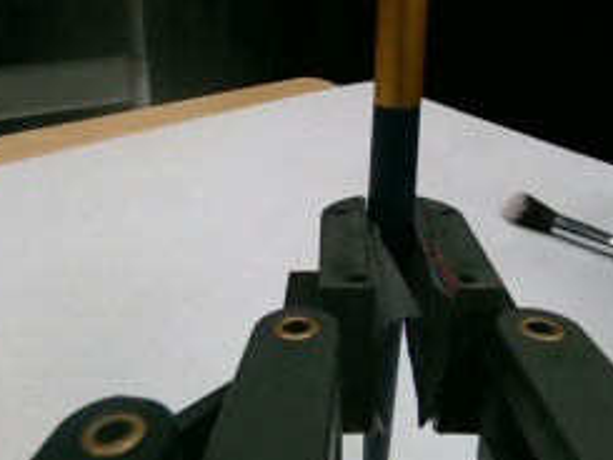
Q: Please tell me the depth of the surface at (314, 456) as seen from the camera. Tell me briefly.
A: Around 5.4cm.
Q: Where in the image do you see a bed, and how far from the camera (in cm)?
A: I can't tell, because I don't see any bed.
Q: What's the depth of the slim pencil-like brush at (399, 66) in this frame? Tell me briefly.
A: Looks like 9.4cm.
